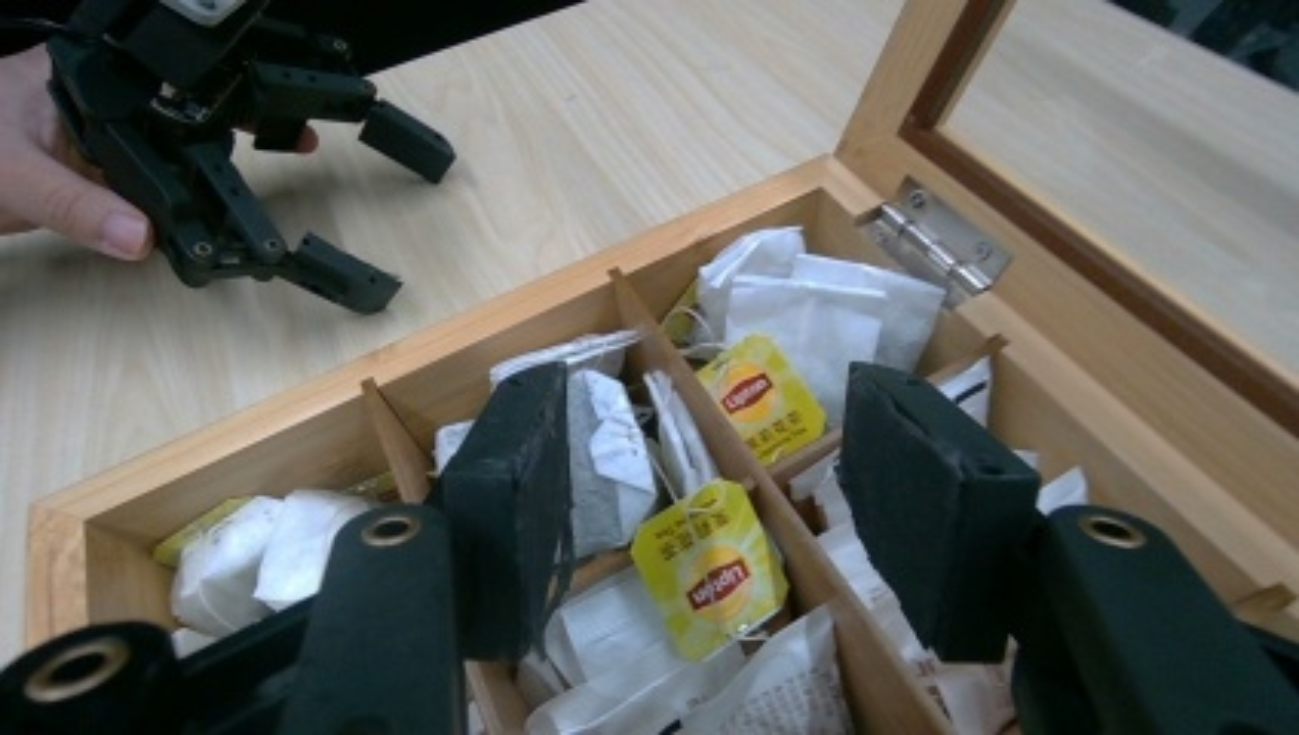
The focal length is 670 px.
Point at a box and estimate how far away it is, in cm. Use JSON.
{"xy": [1144, 405], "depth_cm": 14.6}
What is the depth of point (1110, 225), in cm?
28.1
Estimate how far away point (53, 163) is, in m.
0.232
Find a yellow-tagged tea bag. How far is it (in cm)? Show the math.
Pixel: (709, 571)
Opposite edges: (676, 503), (741, 632)
Size in pixels = sqrt((741 - 676)^2 + (632 - 503)^2) = 144 px
True size: about 3.1 cm
Depth = focal length * true size / size in pixels = 670 * 3.1 / 144 = 14.4 cm
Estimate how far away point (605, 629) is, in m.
0.139
